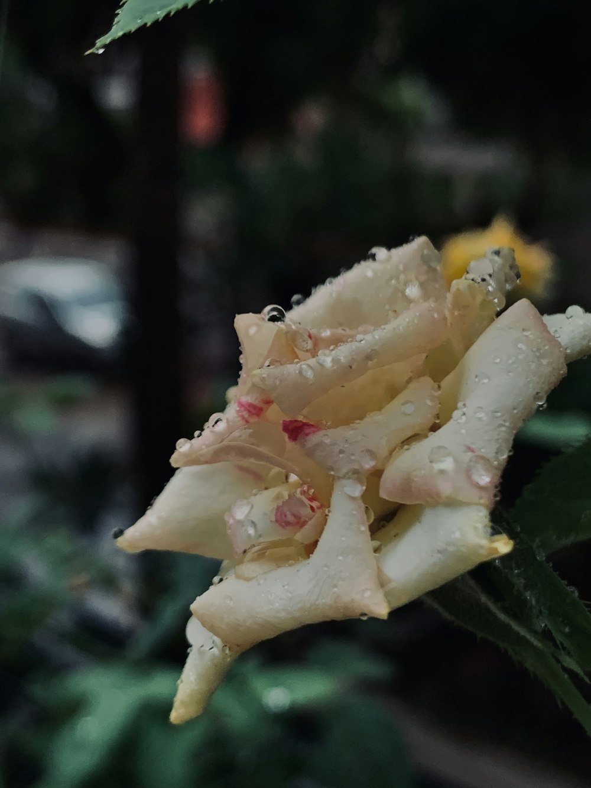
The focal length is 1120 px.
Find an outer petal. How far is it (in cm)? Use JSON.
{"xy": [481, 413], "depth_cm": 18.7}
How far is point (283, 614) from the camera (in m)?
0.187
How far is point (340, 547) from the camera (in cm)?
18.7
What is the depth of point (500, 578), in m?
0.191
